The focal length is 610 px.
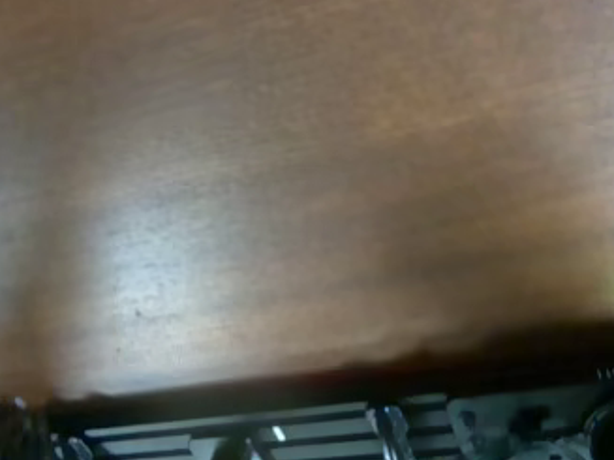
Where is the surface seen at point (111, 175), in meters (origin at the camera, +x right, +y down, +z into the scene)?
(-0.101, -0.028, 0.323)

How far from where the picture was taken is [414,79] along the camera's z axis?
256 mm

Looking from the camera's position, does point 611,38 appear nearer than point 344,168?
Yes

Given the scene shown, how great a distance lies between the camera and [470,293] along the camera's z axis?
12.32 inches

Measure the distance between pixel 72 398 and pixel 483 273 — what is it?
0.310 meters

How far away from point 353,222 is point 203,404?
183 mm

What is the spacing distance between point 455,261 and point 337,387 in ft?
0.398

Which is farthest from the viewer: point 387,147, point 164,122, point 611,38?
point 164,122

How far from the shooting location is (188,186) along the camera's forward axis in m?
0.316

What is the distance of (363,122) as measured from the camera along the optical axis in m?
0.273

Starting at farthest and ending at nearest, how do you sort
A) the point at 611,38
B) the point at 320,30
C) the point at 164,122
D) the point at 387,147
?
the point at 164,122 > the point at 387,147 > the point at 320,30 > the point at 611,38

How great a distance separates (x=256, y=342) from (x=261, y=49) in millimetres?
180

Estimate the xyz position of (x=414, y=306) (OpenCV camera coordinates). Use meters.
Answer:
(0.058, 0.041, 0.327)

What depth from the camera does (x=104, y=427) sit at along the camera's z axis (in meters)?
0.434

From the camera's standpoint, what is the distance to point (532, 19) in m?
0.231

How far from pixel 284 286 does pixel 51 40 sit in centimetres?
16.7

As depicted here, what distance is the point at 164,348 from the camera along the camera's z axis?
393 mm

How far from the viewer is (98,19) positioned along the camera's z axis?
276mm

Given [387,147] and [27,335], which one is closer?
[387,147]

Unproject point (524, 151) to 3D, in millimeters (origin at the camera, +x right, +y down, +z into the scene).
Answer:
(96, -35, 262)

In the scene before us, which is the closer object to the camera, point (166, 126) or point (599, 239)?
point (599, 239)

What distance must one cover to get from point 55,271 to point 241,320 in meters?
0.116

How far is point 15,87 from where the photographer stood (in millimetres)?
307
